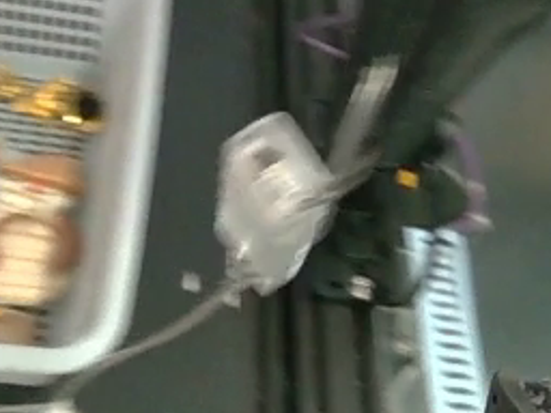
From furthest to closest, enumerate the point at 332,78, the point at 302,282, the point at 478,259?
1. the point at 332,78
2. the point at 478,259
3. the point at 302,282

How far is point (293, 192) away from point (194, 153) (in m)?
0.517

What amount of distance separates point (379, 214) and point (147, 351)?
20.5 centimetres

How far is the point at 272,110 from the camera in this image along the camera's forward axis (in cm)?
71.6

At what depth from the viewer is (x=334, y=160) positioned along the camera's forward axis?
6.27 inches

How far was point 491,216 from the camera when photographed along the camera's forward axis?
2.269ft

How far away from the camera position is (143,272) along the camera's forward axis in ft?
1.944

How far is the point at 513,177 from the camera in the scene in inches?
28.42

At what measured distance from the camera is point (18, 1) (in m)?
0.643

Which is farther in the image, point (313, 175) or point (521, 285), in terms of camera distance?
point (521, 285)

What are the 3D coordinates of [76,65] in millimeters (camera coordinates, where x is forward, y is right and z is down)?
(679, -164, -116)

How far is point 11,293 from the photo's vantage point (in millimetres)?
542

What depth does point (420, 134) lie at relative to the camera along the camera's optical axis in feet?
0.546

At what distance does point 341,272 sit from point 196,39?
0.871ft

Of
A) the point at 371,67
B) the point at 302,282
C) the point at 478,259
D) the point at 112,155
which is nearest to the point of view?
the point at 371,67

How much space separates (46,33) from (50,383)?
0.287 metres

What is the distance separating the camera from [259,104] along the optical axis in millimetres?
719

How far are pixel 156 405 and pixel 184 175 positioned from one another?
0.620ft

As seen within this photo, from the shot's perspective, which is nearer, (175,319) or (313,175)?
(313,175)

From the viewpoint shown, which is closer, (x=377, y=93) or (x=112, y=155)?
(x=377, y=93)

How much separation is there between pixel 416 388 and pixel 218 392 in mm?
133

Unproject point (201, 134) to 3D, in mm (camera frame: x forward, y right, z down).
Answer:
(683, -61, -59)

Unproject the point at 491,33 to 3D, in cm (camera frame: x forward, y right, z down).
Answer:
(16.2, 4.1, -3.3)
